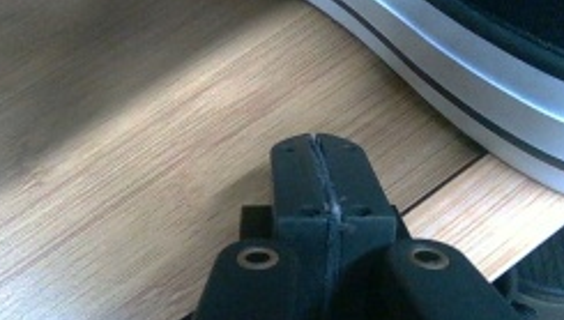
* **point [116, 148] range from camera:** 0.132 m
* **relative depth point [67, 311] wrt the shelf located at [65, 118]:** -0.025 m
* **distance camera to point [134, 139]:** 0.132 m
